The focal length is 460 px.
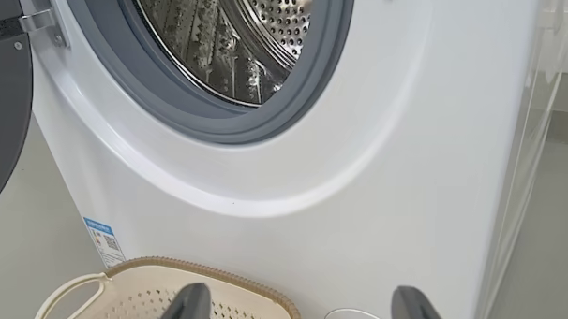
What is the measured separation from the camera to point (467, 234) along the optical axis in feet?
1.199

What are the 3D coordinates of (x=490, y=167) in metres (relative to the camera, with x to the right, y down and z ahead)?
(0.146, 0.006, 0.332)

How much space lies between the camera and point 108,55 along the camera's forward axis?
1.698 ft

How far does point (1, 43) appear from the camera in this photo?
19.17 inches

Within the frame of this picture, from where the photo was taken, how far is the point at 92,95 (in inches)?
22.14

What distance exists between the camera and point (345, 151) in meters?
0.410

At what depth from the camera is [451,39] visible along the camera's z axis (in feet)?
1.011

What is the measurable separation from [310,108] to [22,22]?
326mm

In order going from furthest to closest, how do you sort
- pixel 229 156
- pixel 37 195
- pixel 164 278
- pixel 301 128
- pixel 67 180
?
pixel 37 195
pixel 67 180
pixel 164 278
pixel 229 156
pixel 301 128

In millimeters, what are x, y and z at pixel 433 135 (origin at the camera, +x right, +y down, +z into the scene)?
(108, -17, 344)

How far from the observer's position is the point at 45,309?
1.649 ft

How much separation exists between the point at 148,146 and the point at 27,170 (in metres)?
0.775

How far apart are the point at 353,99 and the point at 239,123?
127mm

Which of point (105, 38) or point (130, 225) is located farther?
point (130, 225)

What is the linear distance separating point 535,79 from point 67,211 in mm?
911

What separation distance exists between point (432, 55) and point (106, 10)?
361 mm

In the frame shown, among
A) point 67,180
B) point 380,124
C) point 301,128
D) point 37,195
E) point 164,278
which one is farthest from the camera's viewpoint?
point 37,195

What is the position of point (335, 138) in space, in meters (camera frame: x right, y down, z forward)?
(0.044, -0.017, 0.413)

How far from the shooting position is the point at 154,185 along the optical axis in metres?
0.560

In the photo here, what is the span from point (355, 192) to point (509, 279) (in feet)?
1.271

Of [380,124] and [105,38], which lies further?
[105,38]

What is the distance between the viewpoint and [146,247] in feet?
2.124

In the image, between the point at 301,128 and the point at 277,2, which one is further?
the point at 277,2
